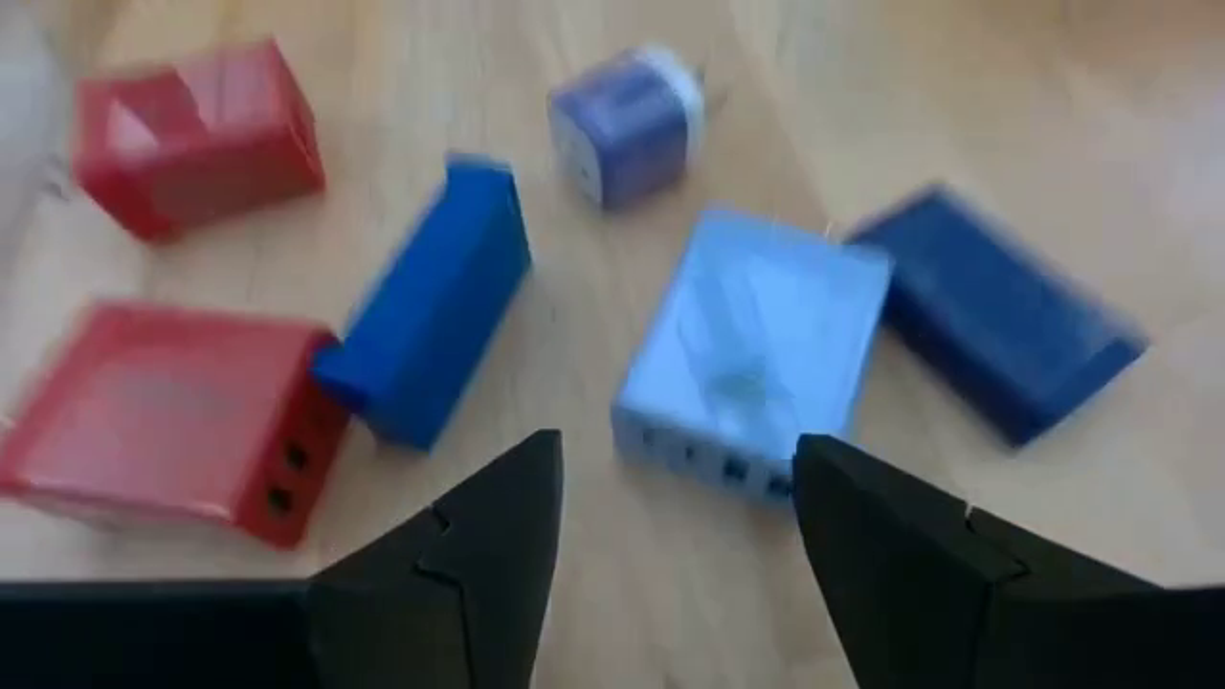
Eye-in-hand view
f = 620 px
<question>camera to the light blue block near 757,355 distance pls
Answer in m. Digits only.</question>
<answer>0.125</answer>
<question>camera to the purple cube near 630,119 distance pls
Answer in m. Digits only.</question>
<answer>0.159</answer>
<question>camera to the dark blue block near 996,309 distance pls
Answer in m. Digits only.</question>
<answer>0.140</answer>
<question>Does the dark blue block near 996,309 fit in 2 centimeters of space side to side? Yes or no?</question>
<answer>no</answer>
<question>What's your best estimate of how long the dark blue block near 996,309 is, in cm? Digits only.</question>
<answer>6.0</answer>
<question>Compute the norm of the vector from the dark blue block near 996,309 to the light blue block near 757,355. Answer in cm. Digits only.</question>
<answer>6.1</answer>
